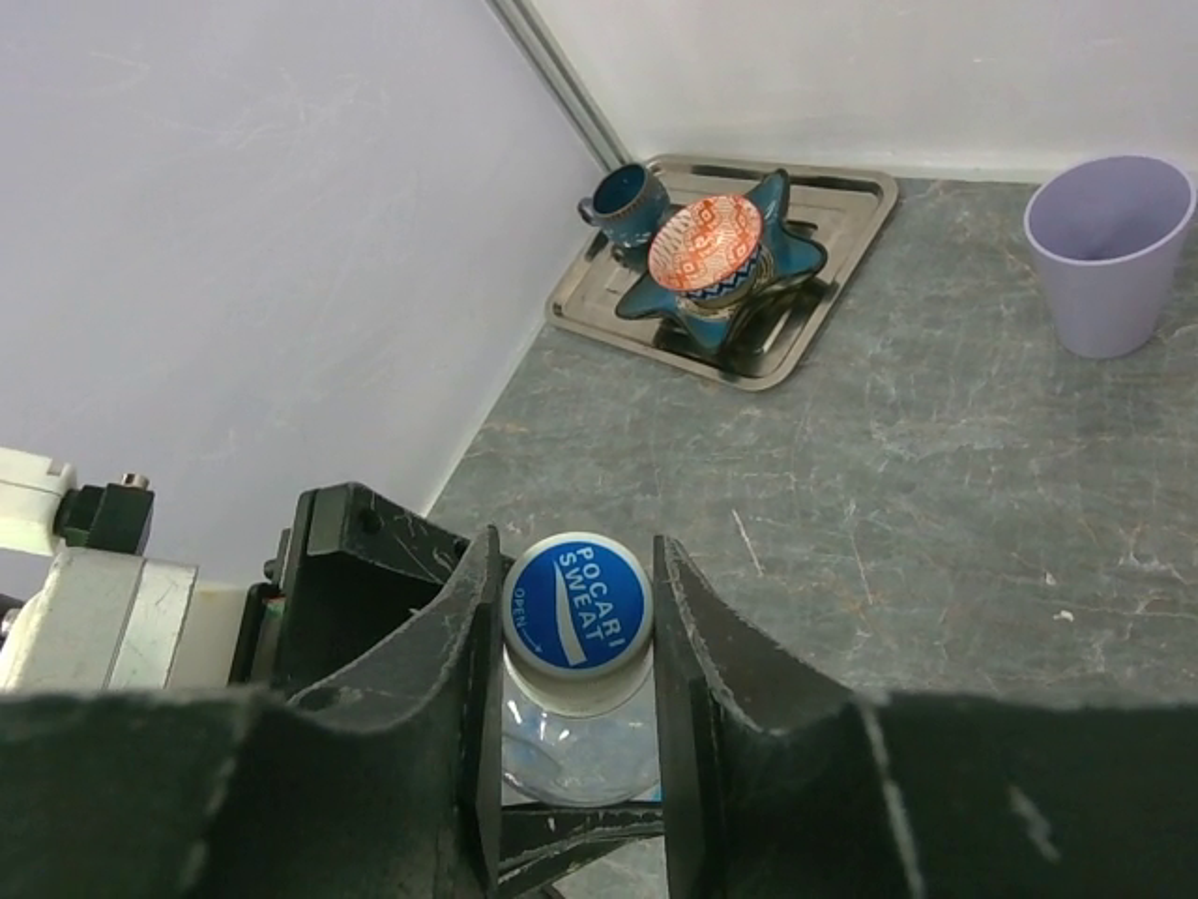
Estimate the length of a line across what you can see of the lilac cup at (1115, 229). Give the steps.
Real size ≈ 13.1 cm
Edges: (1096, 161), (1147, 340)
Size in pixels = √((1147 - 1096)² + (340 - 161)²) = 186 px
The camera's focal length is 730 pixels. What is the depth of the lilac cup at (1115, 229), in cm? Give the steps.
Distance from the camera = focal length · real size / size in pixels = 730 · 13.1 / 186 = 51.4 cm
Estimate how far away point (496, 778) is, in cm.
9.3
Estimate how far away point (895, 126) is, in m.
0.693
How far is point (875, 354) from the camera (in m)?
0.632
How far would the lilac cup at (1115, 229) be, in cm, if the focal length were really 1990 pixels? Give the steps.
Distance from the camera = focal length · real size / size in pixels = 1990 · 13.1 / 186 = 140.2 cm
